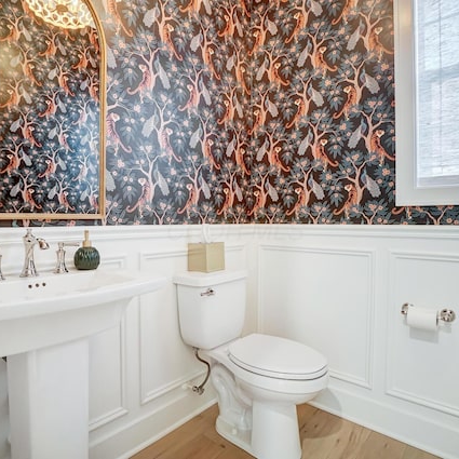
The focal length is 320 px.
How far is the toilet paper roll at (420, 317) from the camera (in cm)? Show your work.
Edges: (406, 315), (438, 321)
Real span: about 15.4 cm
Span in pixels = sqrt((438 - 406)^2 + (321 - 315)^2) = 33 px
Depth = focal length * real span / span in pixels = 320 * 15.4 / 33 = 149.3 cm
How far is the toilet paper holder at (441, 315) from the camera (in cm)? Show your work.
Edges: (401, 309), (455, 318)
Real span: about 25.7 cm
Span in pixels = sqrt((455 - 401)^2 + (318 - 309)^2) = 55 px
Depth = focal length * real span / span in pixels = 320 * 25.7 / 55 = 149.5 cm
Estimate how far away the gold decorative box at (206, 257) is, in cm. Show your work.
Edges: (187, 257), (224, 257)
Real span: about 20.3 cm
Span in pixels = 224 - 187 = 37 px
Depth = focal length * real span / span in pixels = 320 * 20.3 / 37 = 175.6 cm
